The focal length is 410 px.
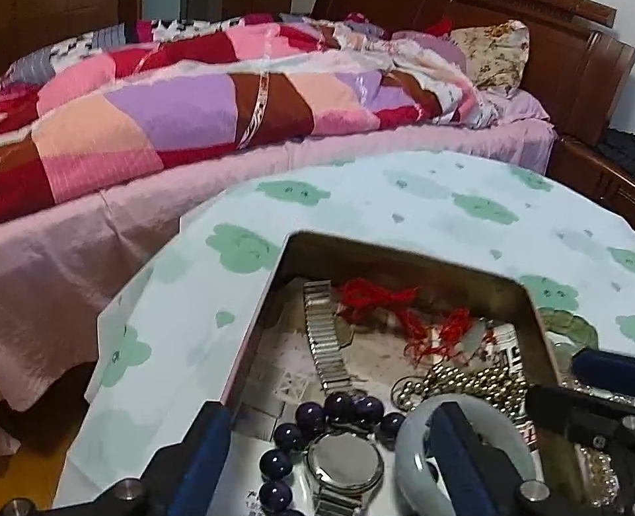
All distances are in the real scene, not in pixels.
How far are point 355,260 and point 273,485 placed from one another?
0.455 ft

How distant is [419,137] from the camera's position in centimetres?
102.0

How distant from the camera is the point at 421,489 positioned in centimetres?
13.2

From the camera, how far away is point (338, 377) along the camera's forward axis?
0.667 feet

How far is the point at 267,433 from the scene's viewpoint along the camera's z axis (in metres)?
0.171

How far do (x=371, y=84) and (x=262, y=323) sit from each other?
0.996 metres

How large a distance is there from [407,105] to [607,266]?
840 mm

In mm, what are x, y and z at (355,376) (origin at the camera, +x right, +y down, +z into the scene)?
(20, 63, 208)

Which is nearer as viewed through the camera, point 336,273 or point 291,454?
point 291,454

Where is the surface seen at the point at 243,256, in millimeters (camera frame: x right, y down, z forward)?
(-50, -2, 275)

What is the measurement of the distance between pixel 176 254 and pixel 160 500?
215 millimetres

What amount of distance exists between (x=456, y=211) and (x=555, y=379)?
0.230 meters

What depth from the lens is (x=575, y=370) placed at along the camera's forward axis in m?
0.146

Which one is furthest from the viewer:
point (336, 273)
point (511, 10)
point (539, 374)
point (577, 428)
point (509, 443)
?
point (511, 10)

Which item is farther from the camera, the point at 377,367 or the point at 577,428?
the point at 377,367

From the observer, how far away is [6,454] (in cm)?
62.8

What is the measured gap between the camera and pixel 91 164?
2.007ft

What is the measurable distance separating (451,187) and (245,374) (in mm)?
312

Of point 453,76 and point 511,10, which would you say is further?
point 511,10

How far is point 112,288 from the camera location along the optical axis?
0.656 metres

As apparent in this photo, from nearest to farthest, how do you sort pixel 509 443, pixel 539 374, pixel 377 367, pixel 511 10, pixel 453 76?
pixel 509 443 → pixel 539 374 → pixel 377 367 → pixel 453 76 → pixel 511 10

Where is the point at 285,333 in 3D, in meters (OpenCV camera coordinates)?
(-0.018, 0.042, 0.225)

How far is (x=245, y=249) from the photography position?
0.923ft
